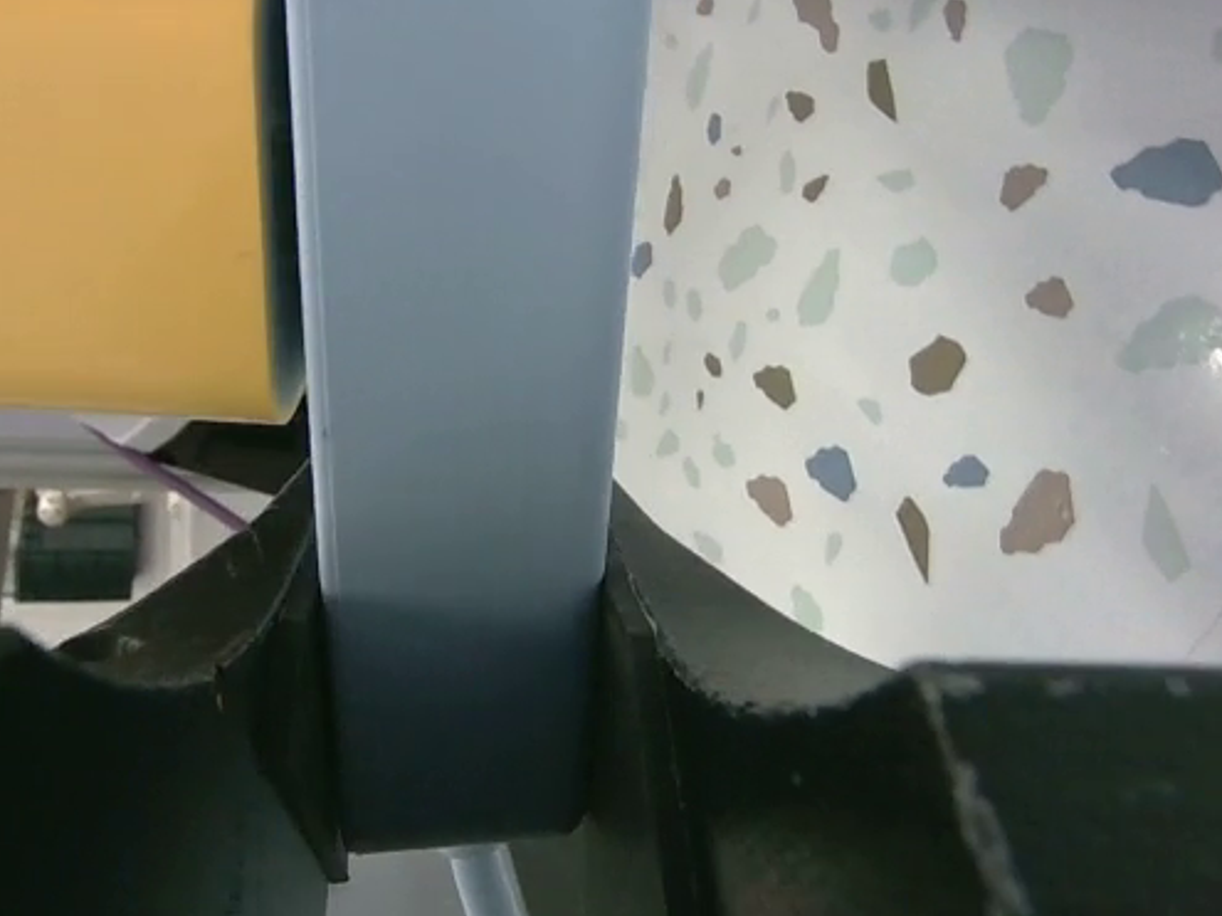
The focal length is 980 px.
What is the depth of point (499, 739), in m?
0.101
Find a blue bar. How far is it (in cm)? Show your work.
Position in the image: (467, 114)
Opposite edges: (304, 296), (625, 296)
Apparent span = 625 - 304 = 321 px
Physical span: about 2.7 cm
Depth = focal length * physical span / apparent span = 980 * 2.7 / 321 = 8.2 cm
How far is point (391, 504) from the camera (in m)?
0.090
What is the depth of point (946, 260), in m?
0.211
